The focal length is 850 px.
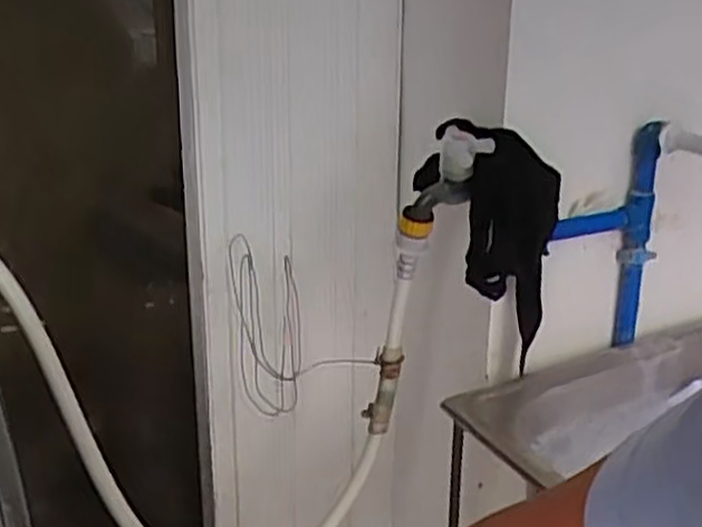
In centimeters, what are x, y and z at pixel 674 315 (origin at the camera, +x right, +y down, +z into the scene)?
(38.2, 6.1, 99.4)

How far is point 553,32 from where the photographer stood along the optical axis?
2.784ft

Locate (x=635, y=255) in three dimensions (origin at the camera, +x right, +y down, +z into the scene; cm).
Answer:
(31.4, -0.9, 93.1)

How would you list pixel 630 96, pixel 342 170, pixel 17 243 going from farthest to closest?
pixel 17 243 → pixel 342 170 → pixel 630 96

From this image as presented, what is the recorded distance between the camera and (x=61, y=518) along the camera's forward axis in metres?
1.138

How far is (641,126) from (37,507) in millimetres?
897

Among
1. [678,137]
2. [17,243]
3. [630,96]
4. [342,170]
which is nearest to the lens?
[678,137]

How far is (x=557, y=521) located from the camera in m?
0.324

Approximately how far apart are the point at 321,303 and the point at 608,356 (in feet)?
1.102

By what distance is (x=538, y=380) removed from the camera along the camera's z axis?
0.881 metres

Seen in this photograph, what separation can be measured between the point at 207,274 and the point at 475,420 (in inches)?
13.46

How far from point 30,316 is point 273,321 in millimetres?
379

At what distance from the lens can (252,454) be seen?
0.963 metres

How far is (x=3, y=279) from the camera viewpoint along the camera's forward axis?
71.2cm

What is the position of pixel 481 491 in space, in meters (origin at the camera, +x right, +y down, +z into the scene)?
(0.149, 0.261, 0.970)

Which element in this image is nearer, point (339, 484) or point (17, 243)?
point (339, 484)

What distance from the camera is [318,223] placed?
1.207 m

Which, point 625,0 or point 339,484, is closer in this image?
point 625,0

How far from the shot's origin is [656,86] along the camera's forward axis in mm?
1006

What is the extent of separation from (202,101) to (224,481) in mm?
453

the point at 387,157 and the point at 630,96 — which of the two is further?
the point at 387,157

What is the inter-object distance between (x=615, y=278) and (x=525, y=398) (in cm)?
20.7

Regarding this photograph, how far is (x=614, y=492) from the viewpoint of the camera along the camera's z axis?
27.9 centimetres
